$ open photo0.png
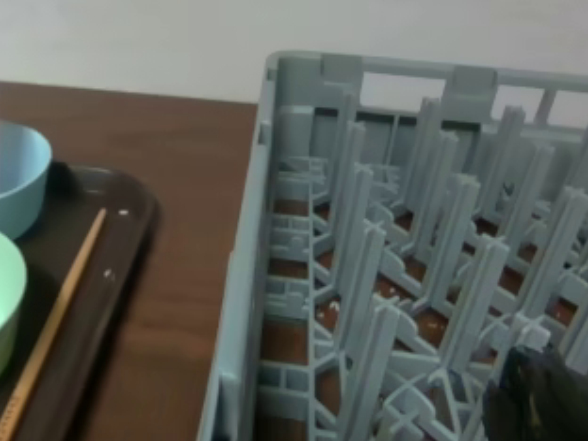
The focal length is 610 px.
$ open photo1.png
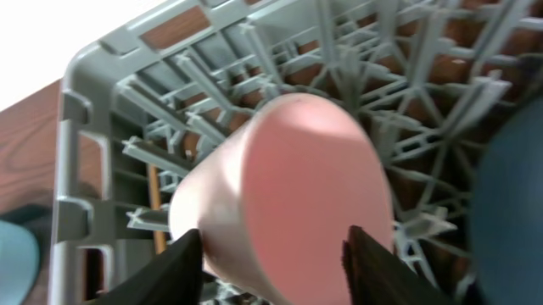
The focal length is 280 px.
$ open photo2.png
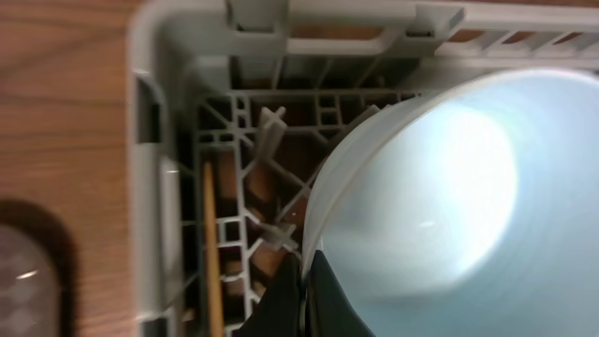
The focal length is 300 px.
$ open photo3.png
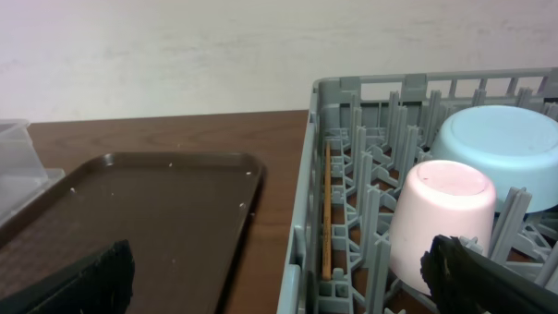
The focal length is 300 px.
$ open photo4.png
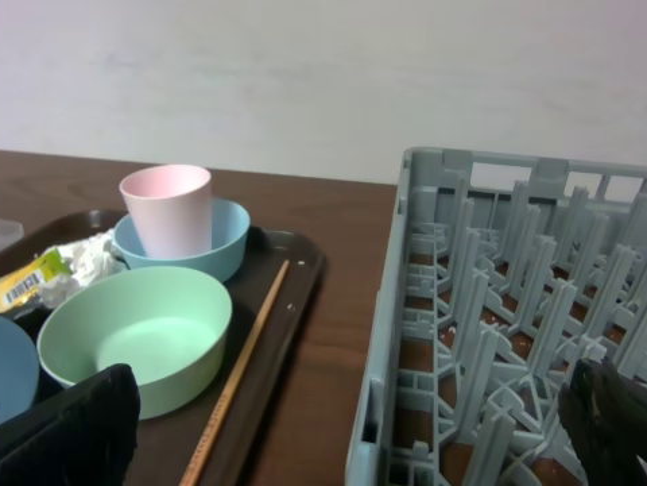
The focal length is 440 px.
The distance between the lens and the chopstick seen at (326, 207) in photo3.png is 33.4 cm.
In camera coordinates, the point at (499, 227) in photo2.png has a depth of 15.1 cm.
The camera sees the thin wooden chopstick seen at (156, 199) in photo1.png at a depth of 25.8 cm.
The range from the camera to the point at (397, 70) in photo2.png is 21.2 cm.
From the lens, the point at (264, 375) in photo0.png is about 30.3 cm away.
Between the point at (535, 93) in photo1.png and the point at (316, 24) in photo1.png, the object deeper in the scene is the point at (316, 24) in photo1.png.
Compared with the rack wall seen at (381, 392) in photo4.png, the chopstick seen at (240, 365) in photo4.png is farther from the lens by 14.2 cm.
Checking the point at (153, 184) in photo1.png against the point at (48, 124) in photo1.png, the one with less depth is the point at (153, 184) in photo1.png.
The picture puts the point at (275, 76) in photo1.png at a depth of 26.5 cm.
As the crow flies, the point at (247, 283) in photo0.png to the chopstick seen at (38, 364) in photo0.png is 14.1 cm.
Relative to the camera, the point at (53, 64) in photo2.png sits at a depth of 21.2 cm.
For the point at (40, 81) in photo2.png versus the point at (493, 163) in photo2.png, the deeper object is the point at (40, 81) in photo2.png.
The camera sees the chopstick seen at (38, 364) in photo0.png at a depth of 29.3 cm.
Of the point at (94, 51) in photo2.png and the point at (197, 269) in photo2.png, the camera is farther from the point at (94, 51) in photo2.png.
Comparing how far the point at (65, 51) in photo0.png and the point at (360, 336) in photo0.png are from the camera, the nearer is the point at (360, 336) in photo0.png.
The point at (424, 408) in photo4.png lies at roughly 27.4 cm from the camera.
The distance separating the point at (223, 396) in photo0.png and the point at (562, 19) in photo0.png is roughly 51.4 cm.
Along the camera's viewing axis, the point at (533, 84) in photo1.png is 20.0 cm out.
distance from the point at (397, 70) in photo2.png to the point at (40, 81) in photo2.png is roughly 24.8 cm
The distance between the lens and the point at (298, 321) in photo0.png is 34.5 cm.
